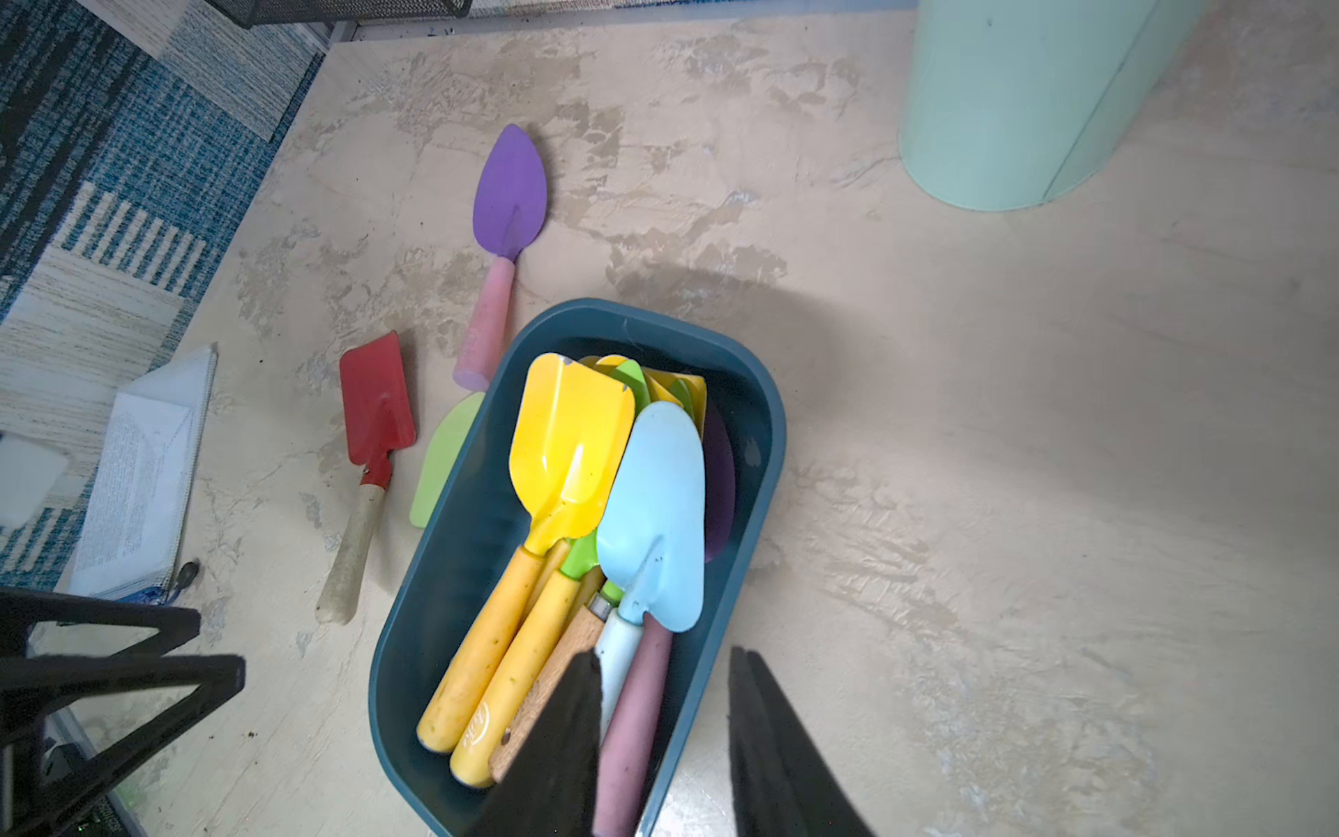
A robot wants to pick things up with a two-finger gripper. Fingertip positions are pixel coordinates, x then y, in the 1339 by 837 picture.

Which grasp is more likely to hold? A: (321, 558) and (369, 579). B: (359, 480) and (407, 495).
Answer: B

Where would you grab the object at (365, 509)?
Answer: [[351, 475], [405, 458]]

